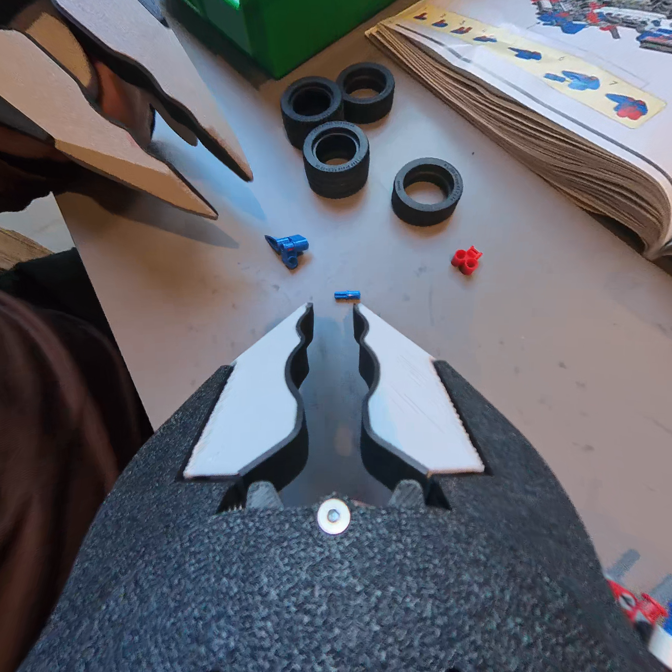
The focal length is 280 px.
Q: Find how much deeper the green plastic bin at <291, 32> is than the small red lego connector at <466, 259> in this image. Measure in centimeters.
A: around 3.8 cm
Q: Could you tell me how far apart the tiny blue lego pin at <347, 295> and the green plastic bin at <291, 32> really are, in centimeters?
A: around 20.4 cm
Q: How far is it from the spot at <406, 372> over to the small red lego connector at <466, 259>, in centimeters?
A: around 11.1 cm
Q: Out of the spot at <406, 372> and the tiny blue lego pin at <347, 295>, which is closer in?
A: the spot at <406, 372>
Q: Which has more distance from the camera: the spot at <251, 28> or the spot at <208, 465>?
A: the spot at <251, 28>
Q: Let me know whether the spot at <666, 490> is farther from the camera than 30 cm.
A: no
Q: Camera-to-spot at <474, 48> range, in centimeters?
A: around 19.1 cm
Q: what is distance between the spot at <305, 499> and the spot at <474, 48>
Measure in centimeters.
A: around 30.4 cm
